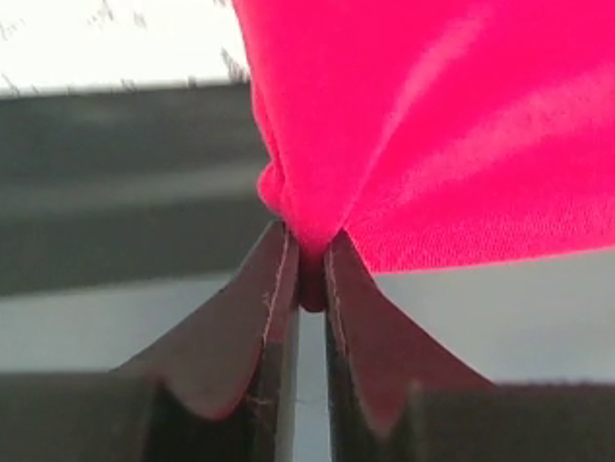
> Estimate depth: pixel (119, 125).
0.295 m.
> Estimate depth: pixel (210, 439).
0.044 m.
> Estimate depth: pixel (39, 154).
0.300 m.
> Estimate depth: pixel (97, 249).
0.351 m.
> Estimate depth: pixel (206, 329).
0.092 m.
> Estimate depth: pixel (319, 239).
0.134 m.
